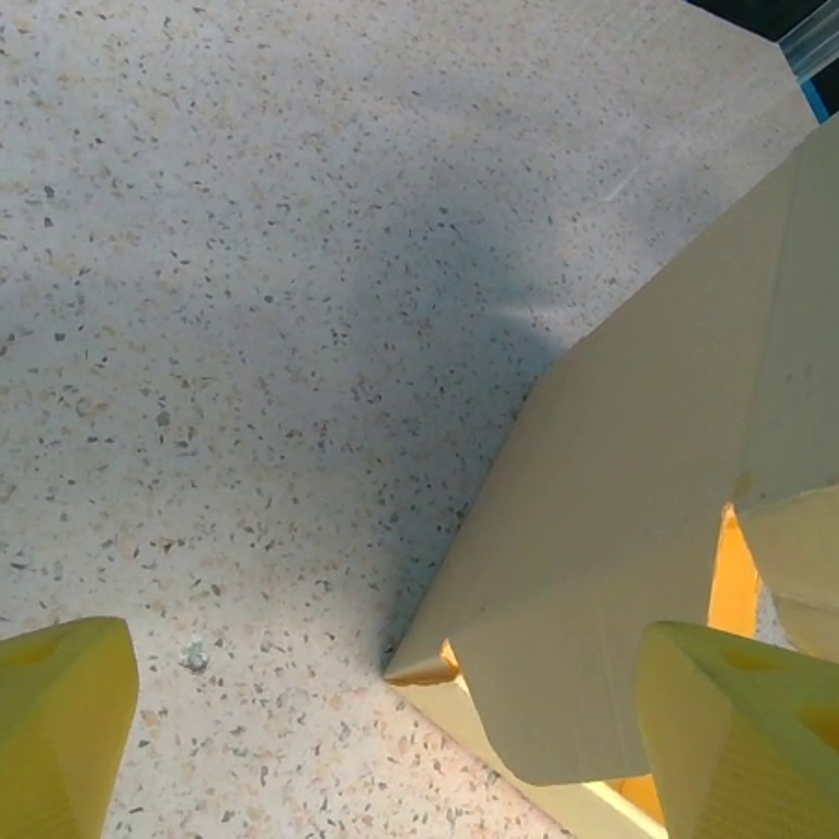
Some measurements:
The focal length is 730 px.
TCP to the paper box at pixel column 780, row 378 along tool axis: 6 centimeters.
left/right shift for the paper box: Right: 8 centimeters.
